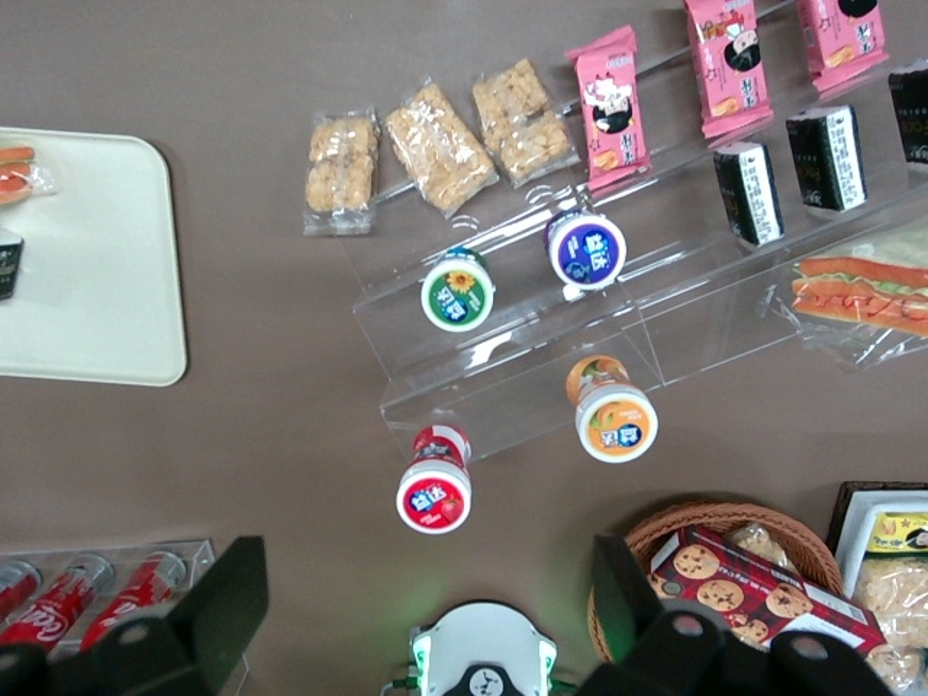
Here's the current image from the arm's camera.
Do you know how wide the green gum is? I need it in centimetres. About 5.8 cm.
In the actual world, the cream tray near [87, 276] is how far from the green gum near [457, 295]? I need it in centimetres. About 44.0 cm.
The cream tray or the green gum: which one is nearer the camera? The green gum.
